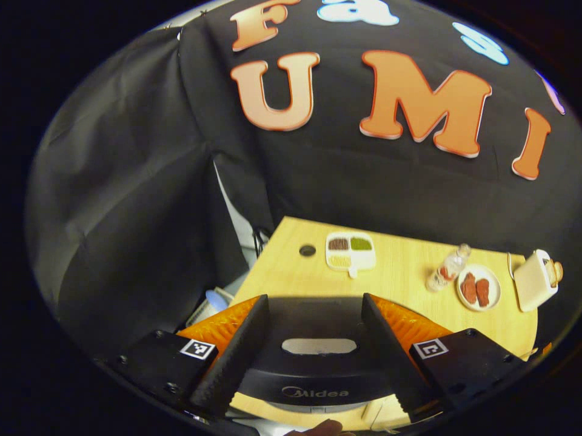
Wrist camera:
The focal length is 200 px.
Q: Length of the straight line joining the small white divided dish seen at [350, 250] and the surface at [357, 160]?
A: 33.0 cm
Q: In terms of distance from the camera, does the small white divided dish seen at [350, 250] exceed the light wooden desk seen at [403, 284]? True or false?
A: true
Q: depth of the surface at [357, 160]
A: 53.5 cm
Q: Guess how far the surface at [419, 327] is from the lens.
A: 7.5 cm
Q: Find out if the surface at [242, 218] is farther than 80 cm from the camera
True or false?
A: true
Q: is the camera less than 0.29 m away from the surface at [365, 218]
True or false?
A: false
